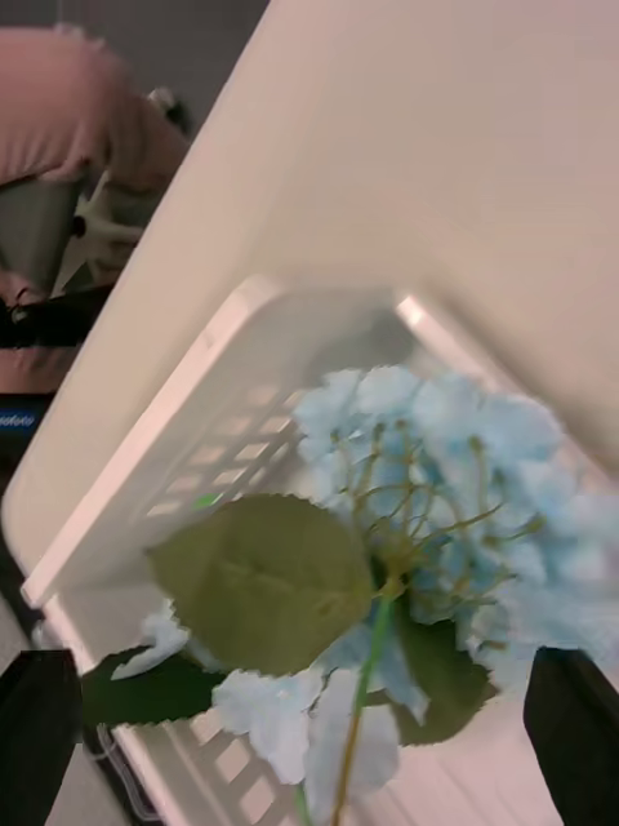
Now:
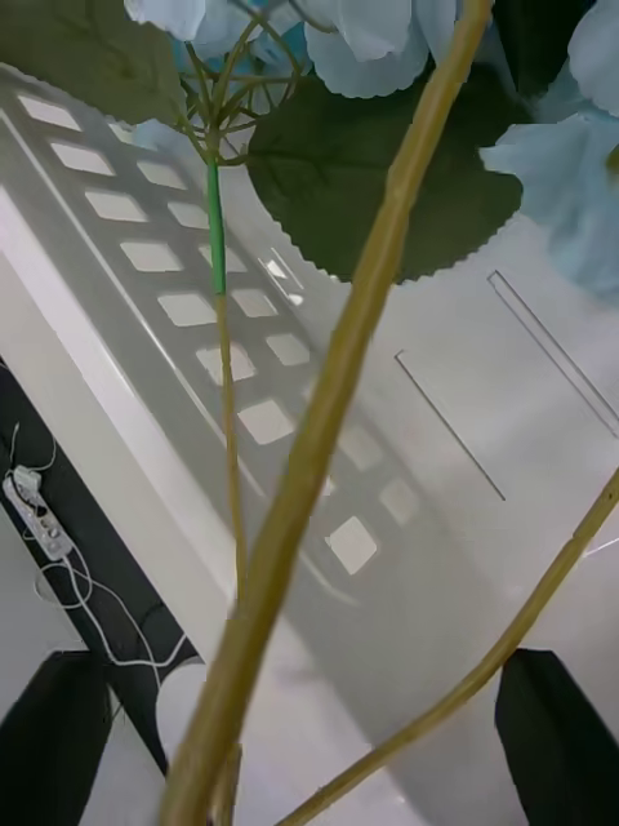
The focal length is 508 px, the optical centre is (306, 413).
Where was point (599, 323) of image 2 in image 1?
[512, 803]
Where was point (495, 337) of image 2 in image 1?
[451, 792]
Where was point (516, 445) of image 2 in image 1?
out of view
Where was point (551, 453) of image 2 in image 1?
out of view
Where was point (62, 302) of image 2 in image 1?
out of view
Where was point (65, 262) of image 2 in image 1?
[188, 808]
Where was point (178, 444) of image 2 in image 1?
out of view
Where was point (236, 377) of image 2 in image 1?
out of view
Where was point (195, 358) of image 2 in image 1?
out of view
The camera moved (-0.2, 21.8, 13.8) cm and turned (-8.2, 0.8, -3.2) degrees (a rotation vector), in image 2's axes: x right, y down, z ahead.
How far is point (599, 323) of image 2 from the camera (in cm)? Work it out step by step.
Same point in image 1: (512, 803)
Lens distortion: too large to triangulate
Depth by eye ≈ 17.9 cm
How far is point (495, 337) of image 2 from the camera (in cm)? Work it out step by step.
Same point in image 1: (451, 792)
Lens distortion: too large to triangulate
Depth by eye ≈ 19.6 cm
